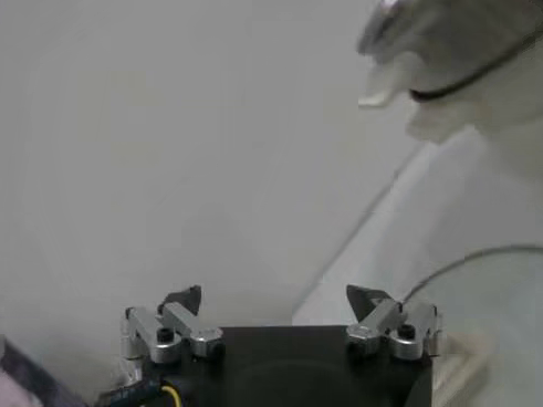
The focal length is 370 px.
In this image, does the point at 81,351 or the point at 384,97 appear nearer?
the point at 384,97

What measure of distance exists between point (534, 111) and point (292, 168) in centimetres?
42.8

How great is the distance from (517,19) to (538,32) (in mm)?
15

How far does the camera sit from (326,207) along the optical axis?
689 millimetres

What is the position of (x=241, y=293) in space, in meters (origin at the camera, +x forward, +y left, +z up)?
(0.729, 0.061, -0.181)

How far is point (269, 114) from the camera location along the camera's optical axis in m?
0.650

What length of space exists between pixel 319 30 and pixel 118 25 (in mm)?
340

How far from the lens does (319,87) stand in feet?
2.100

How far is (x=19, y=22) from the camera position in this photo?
600mm

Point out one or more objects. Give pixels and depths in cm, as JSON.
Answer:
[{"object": "lid handle", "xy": [463, 351], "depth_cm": 28.4}]

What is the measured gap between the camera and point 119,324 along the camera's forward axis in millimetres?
744

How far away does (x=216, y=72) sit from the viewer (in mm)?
632

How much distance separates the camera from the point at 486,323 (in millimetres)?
325

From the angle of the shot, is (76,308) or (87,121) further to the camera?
(76,308)

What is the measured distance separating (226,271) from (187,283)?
0.275 feet

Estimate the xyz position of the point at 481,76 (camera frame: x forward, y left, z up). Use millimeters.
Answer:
(263, -147, 89)

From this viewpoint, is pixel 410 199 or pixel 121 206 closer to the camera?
pixel 410 199

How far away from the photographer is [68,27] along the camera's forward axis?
1.988 ft
